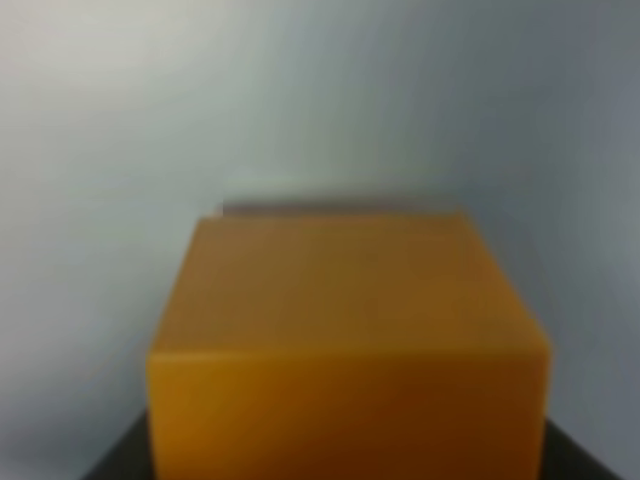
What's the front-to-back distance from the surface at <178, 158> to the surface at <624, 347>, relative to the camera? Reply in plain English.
Taking the surface at <178, 158> as the reference, the surface at <624, 347> is farther away by 0.023 m.
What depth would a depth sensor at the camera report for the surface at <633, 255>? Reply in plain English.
The surface at <633, 255> appears at a camera distance of 0.151 m.
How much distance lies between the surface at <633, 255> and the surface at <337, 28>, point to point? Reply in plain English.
The surface at <337, 28> lies at a distance from the surface at <633, 255> of about 0.076 m.
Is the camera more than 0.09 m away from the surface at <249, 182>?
Yes.
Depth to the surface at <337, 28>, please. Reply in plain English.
The estimated depth of the surface at <337, 28> from the camera is 0.129 m.
